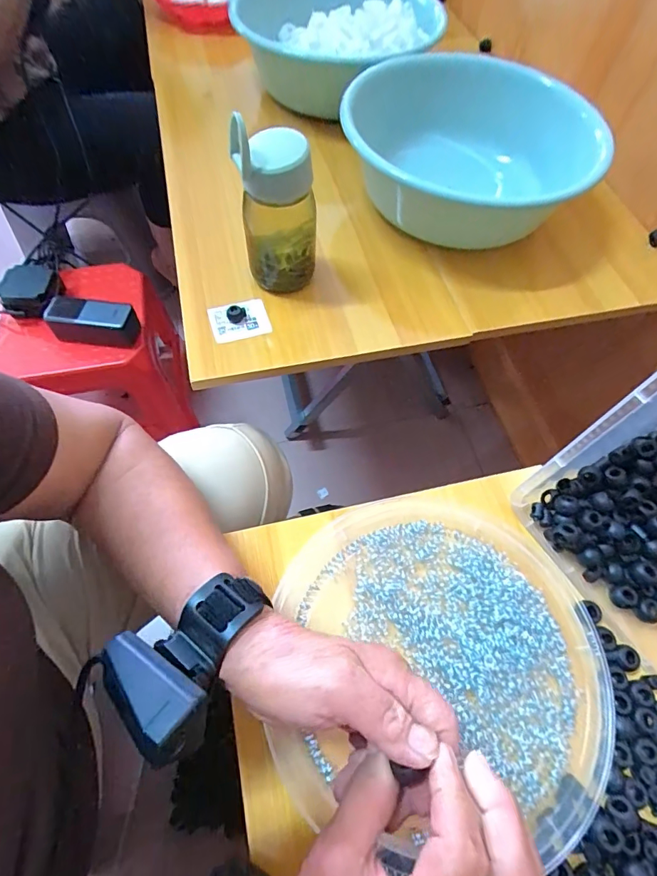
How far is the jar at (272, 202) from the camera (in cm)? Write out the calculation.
Opposite edges: (268, 128), (287, 294)
Real size ≈ 16.3 cm
Apparent size = √((287 − 268)² + (294 − 128)²) = 167 px
Focal length ≈ 440 px
Distance from the camera = focal length × real size / apparent size = 440 × 16.3 / 167 = 42.9 cm
